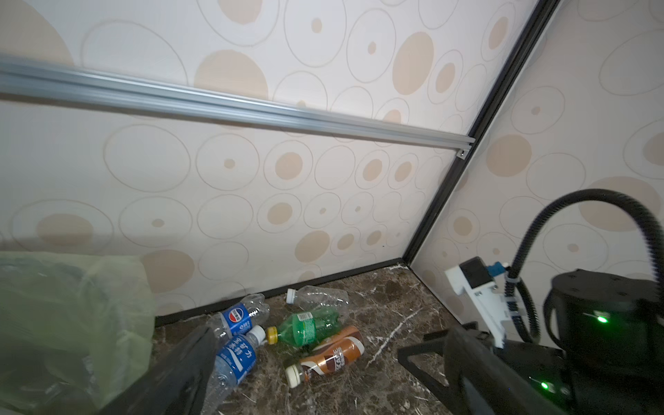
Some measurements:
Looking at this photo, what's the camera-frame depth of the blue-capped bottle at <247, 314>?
I'd estimate 478 millimeters.
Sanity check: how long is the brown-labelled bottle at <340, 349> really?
Around 165 millimeters, longest side.
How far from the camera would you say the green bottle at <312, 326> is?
Around 492 millimeters.
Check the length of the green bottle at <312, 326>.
Somewhere around 156 millimeters.
